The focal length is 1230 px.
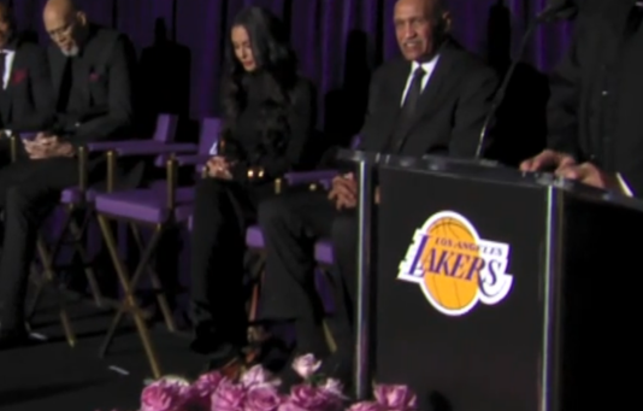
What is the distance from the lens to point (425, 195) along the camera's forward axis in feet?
7.03

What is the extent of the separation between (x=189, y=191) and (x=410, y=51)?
1.11 m

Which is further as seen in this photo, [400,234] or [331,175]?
[331,175]

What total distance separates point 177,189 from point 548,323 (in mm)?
2727

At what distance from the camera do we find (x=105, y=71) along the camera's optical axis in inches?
197

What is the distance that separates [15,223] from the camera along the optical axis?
4565 millimetres

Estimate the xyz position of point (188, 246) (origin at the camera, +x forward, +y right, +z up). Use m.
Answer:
(5.39, -0.58, -0.18)

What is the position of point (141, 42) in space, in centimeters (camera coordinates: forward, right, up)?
(588, -86, 78)

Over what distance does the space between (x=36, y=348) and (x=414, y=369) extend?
275cm

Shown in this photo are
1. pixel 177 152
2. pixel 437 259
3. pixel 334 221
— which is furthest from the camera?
pixel 177 152

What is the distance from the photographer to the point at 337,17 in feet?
15.6

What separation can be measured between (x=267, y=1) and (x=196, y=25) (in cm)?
53

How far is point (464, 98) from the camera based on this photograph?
11.9 feet

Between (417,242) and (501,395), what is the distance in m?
0.31

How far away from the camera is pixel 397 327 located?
224 cm

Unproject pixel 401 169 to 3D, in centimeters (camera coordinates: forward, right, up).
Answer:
(219, 14, 6)

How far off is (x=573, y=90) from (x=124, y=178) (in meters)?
2.37

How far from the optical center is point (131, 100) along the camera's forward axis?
4921 millimetres

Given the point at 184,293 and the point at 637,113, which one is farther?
the point at 184,293

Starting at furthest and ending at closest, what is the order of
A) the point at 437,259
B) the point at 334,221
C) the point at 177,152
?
the point at 177,152
the point at 334,221
the point at 437,259

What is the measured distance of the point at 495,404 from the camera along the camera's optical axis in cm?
205

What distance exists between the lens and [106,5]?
6.18 meters

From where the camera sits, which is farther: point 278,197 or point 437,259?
point 278,197
